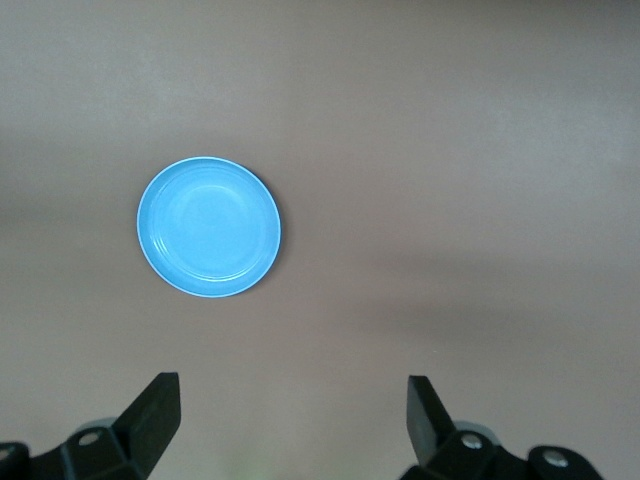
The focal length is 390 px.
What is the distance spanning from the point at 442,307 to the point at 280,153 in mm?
332

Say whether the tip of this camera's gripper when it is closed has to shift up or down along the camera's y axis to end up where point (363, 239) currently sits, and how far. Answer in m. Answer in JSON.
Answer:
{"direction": "up", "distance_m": 0.063}

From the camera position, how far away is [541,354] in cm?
60.5

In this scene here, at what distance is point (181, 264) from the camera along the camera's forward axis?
56.2 centimetres

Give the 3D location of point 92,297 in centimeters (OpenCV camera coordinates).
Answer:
(-34.5, 8.4, 57.6)

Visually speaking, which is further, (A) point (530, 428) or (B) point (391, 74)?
(A) point (530, 428)

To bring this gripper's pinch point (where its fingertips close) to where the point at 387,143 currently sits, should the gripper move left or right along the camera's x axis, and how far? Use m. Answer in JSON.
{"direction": "right", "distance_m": 0.101}

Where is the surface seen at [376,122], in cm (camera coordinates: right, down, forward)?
(7.4, -16.3, 53.1)

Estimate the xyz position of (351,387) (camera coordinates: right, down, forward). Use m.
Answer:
(0.046, 0.233, 0.615)

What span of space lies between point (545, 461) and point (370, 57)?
0.514 meters

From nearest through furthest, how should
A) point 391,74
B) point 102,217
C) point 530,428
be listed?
point 391,74
point 102,217
point 530,428

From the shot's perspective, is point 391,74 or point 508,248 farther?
point 508,248

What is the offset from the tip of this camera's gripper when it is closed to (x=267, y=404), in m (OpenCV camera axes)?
(-0.078, 0.202, 0.456)

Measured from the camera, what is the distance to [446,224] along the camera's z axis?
1.845 ft

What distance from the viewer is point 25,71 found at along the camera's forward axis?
1.667 ft

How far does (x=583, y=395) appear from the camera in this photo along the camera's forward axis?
62.0 cm

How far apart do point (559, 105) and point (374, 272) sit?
345 millimetres

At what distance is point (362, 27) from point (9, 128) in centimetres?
49.6

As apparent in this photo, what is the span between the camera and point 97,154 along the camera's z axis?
20.97 inches

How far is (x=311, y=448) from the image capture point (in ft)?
2.096

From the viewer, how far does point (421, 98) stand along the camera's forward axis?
52.5cm

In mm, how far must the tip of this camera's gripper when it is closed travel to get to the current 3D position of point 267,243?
397

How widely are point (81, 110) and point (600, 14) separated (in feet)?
2.308

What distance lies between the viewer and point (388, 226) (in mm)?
562

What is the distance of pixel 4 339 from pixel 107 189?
0.960ft

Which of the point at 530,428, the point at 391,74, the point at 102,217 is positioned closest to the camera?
the point at 391,74

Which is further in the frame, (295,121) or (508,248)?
(508,248)
